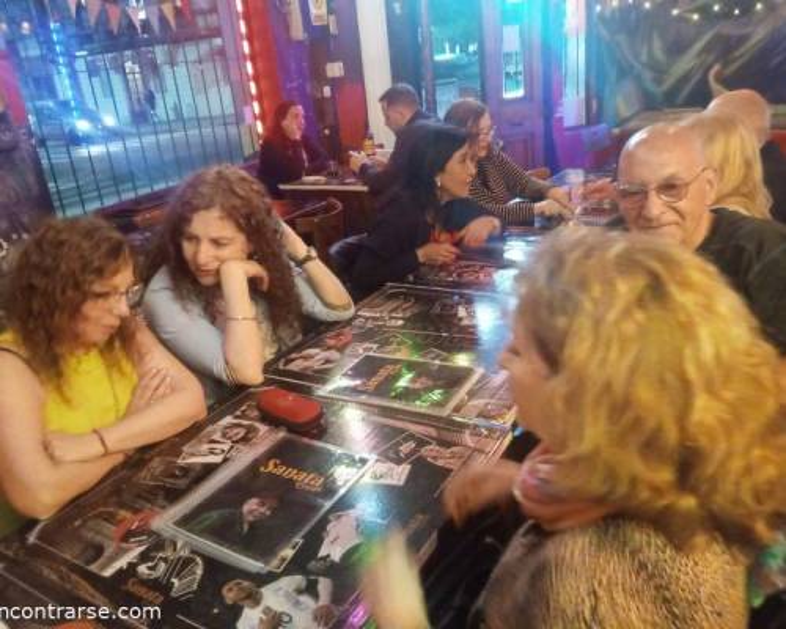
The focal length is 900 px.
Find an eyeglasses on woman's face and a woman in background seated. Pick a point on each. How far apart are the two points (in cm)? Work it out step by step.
Eyeglasses on woman's face: pixel (659, 189), depth ≈ 164.1 cm
Woman in background seated: pixel (233, 280), depth ≈ 182.1 cm
Gap across the image ≈ 82.6 cm
Depth gap = 182.1 - 164.1 = 18.0 cm
Total distance = sqrt(gap across the image^2 + depth gap^2) = sqrt(82.6^2 + 18.0^2) = 84.5 cm
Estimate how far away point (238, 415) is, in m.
1.580
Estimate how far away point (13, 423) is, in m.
1.437
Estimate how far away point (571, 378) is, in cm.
106.9
